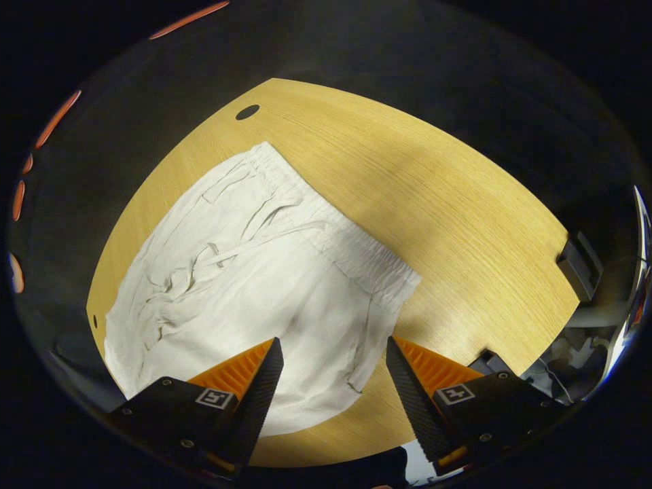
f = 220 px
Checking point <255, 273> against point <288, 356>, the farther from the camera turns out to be point <255, 273>.
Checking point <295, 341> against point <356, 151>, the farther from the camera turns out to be point <356, 151>.
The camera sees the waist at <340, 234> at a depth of 21.0 cm.
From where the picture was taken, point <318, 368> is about 17.4 cm away.
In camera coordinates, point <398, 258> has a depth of 19.5 cm.
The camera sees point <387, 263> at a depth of 19.5 cm.
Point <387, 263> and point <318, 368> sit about 13.1 cm from each other.
